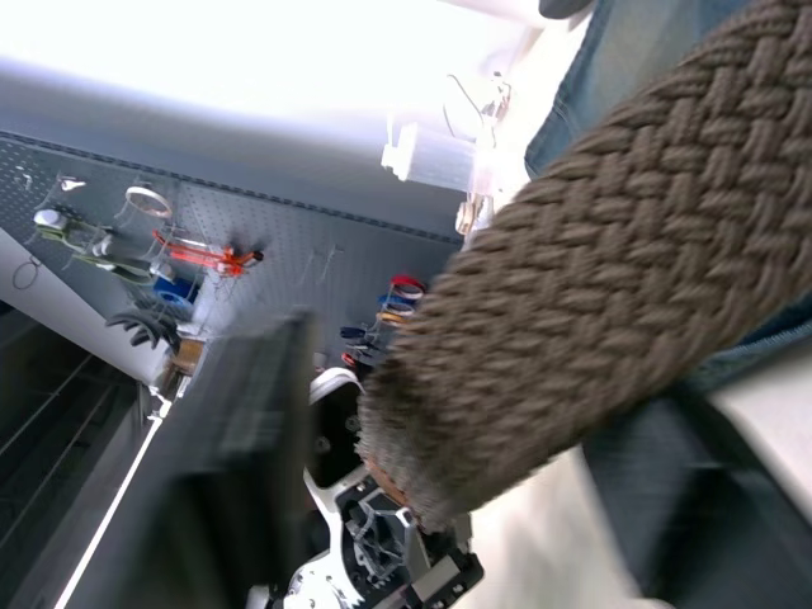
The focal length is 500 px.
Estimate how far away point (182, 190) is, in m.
1.03
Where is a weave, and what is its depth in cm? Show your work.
Position in the image: (609, 292)
Opposite edges: (543, 173), (696, 363)
Apparent span = sqrt((696 - 543)^2 + (363 - 173)^2) = 244 px
Real span ≈ 3.2 cm
Distance = focal length * real span / apparent span = 500 * 3.2 / 244 = 6.6 cm
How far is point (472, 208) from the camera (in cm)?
81.1
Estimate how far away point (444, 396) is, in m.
0.07
